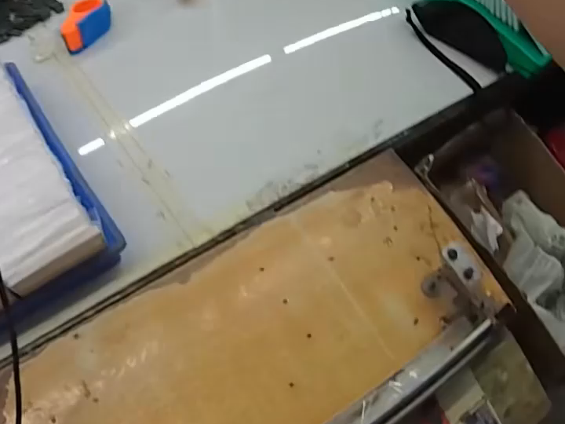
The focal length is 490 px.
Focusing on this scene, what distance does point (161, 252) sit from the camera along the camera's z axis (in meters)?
0.802

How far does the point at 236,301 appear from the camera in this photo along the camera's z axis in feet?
2.577

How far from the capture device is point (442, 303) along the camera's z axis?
84.9cm

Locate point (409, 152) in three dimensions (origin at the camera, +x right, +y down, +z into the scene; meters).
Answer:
(0.277, -0.134, 1.022)

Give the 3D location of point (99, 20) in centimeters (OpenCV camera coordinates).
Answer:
(-41.0, -47.9, 104.8)

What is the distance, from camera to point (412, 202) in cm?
95.0

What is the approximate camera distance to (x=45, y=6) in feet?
3.673

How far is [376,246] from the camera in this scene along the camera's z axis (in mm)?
889

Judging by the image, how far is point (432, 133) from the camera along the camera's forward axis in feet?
3.491

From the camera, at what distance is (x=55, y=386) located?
0.675m

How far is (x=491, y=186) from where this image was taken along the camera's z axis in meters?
1.381
